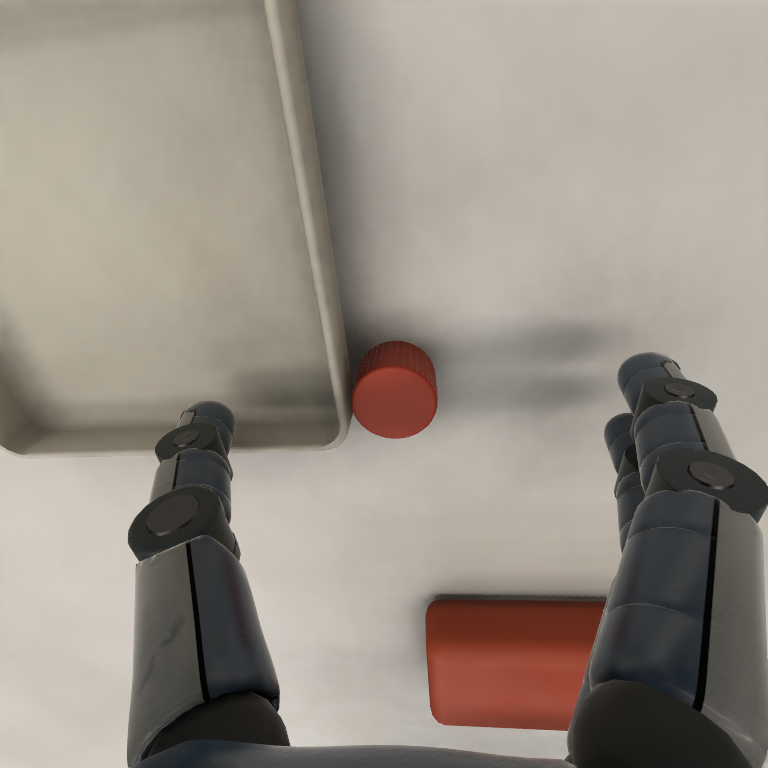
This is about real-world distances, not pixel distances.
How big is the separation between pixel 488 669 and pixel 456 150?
0.696ft

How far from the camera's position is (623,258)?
11.7 centimetres

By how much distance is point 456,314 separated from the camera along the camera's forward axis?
12.9cm

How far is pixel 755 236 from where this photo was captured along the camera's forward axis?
111 millimetres

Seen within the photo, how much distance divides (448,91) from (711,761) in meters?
0.127

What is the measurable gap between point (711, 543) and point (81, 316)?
17.2 cm

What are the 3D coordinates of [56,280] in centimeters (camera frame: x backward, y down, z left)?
(-12.6, -3.3, 10.6)

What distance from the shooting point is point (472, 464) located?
0.160 meters

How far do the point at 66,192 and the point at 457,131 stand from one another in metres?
0.112

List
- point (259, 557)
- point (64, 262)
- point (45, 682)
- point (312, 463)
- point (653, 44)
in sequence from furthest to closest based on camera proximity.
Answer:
point (45, 682)
point (259, 557)
point (312, 463)
point (64, 262)
point (653, 44)

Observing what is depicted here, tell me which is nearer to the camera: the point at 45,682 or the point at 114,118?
the point at 114,118

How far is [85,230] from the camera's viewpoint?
0.385 ft

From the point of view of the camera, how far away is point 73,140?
106 millimetres

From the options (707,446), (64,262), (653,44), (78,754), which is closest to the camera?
(707,446)

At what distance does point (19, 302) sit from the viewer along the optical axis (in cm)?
13.1

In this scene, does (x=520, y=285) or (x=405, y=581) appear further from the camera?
(x=405, y=581)

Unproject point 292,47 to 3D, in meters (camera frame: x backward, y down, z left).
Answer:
(-0.084, -0.072, 0.020)

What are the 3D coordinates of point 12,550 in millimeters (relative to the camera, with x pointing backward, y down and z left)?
(-212, 90, 201)

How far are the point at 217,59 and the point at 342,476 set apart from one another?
0.141m

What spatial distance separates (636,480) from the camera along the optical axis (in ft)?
0.300

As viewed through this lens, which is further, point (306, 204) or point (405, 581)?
point (405, 581)

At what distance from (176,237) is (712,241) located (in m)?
0.157

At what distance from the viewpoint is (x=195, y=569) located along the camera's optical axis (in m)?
0.066
